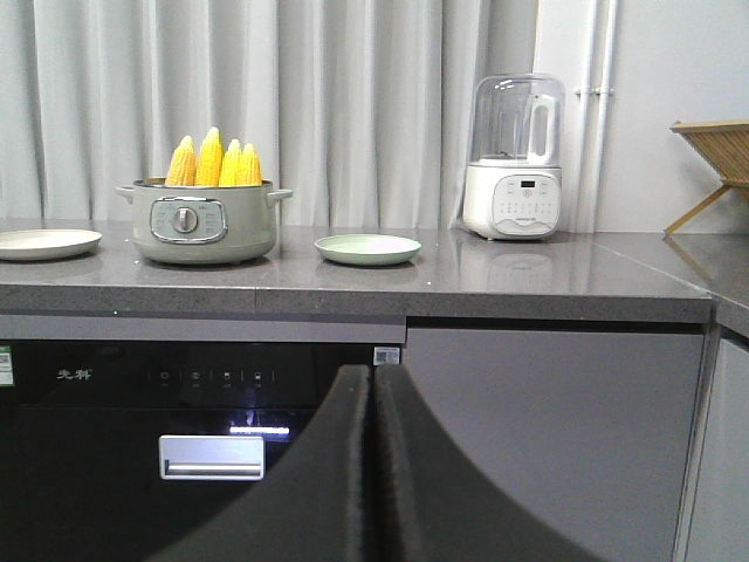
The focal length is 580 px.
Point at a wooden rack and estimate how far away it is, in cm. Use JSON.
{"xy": [716, 152], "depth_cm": 132.5}
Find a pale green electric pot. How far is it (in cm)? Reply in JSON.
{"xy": [200, 223], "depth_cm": 91.8}
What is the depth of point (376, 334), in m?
0.89
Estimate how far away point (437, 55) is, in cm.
138.8
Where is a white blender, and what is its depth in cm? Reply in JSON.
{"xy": [512, 157], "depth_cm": 133.0}
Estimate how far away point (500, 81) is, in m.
1.30
